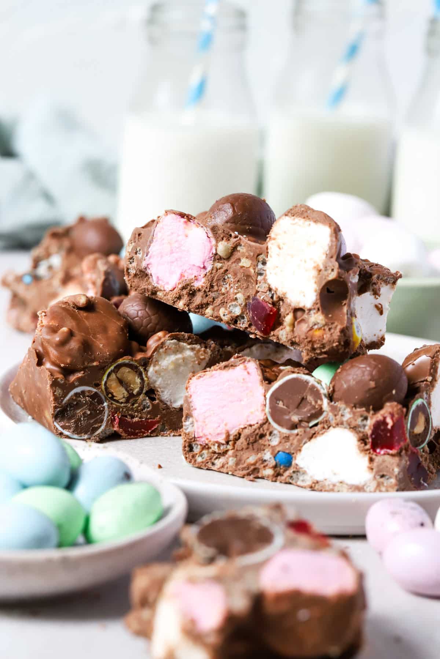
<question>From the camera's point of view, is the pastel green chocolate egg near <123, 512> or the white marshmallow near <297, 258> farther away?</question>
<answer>the white marshmallow</answer>
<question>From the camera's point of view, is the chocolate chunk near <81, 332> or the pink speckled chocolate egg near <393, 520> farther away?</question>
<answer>the chocolate chunk</answer>
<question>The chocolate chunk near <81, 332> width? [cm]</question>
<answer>approx. 3.5 cm</answer>
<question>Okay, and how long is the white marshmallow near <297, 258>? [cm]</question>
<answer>approx. 3.3 cm</answer>
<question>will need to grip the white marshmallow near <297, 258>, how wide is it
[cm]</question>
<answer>approx. 2.1 cm</answer>
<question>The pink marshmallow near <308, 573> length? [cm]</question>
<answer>approx. 2.5 cm</answer>
